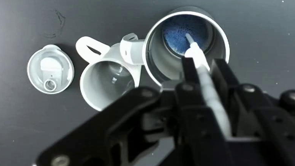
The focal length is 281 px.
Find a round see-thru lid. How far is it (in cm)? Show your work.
Position in the image: (51, 69)
Opposite edges: (33, 54), (67, 87)
Span in pixels = √((67 − 33)² + (87 − 54)²) = 47 px
True span ≈ 8.7 cm
Distance from the camera = focal length × true span / span in pixels = 281 × 8.7 / 47 = 52.0 cm
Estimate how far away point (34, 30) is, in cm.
52.5
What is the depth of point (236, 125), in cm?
12.9
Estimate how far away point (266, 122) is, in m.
0.096
